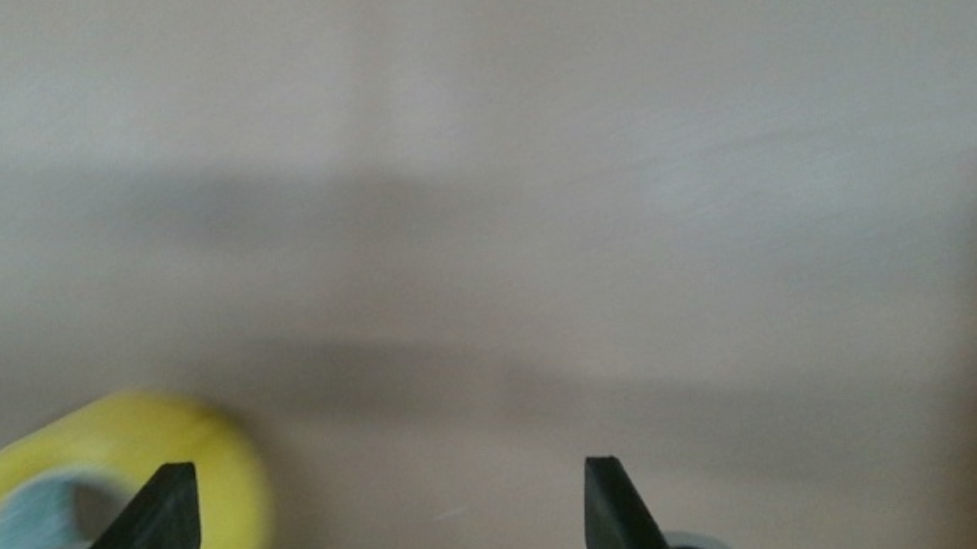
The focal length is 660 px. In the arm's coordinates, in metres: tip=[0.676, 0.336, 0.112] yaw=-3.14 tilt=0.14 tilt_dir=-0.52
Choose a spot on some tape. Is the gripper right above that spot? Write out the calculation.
Tape: pixel (12, 515)
Spot straight below the gripper: (440, 360)
Offset right in the picture ≈ -0.156 m
Offset up in the picture ≈ -0.050 m
Picture right, in the arm's axes = (cos(yaw), sin(yaw)) = (cos(-3.14), sin(-3.14)) = (-1.000, -0.002)
Picture up, in the arm's axes = (-sin(yaw), cos(yaw)) = (0.002, -1.000)
Move = offset right × picture right + offset up × picture up = -0.156 × (-1.000, -0.002) + (-0.050) × (0.002, -1.000) = (0.156, 0.050) m
New position = tip + move = (0.676, 0.336) + (0.156, 0.050) = (0.832, 0.386) m
Length of the move = √(0.156² + 0.050²) = 0.164 m
Lined up (within 0.02 m)? 0.164 ≥ 0.02, so no
